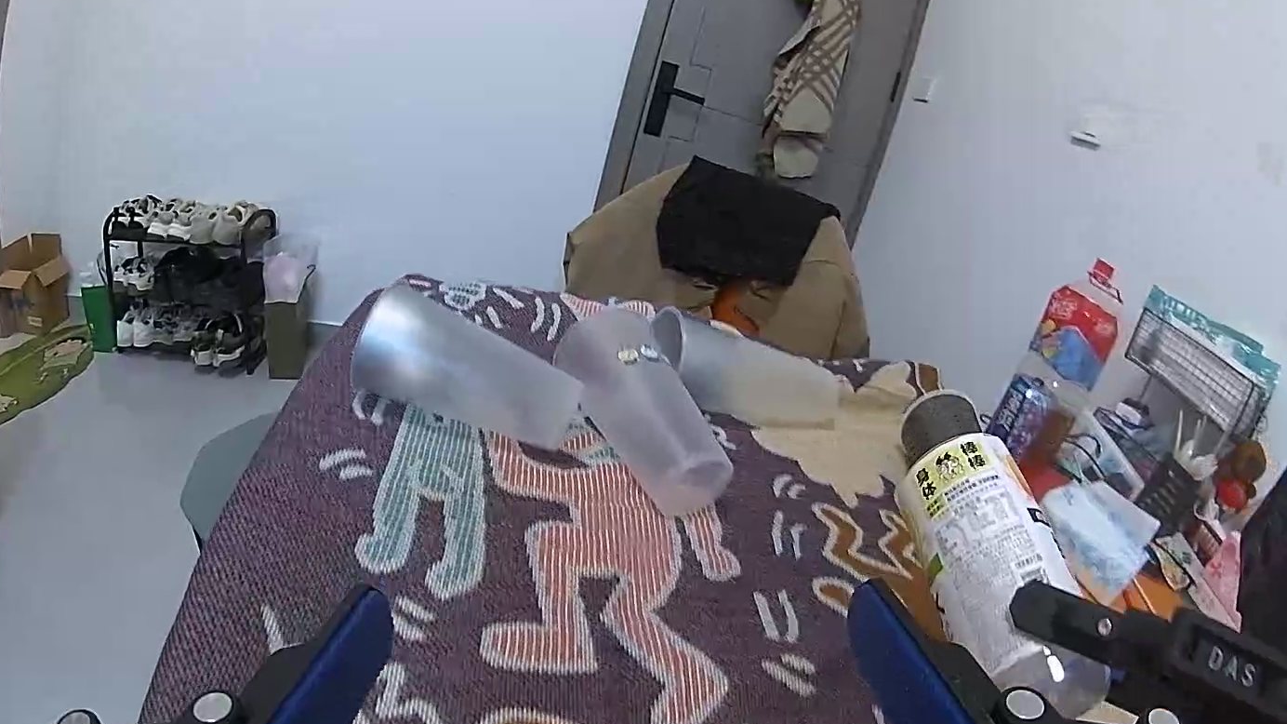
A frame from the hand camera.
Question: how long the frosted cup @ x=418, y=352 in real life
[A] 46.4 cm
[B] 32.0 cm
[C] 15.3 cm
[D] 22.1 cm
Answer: C

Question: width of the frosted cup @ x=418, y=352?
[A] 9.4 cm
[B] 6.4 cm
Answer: B

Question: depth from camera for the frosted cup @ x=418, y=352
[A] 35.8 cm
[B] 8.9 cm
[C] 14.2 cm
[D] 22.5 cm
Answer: A

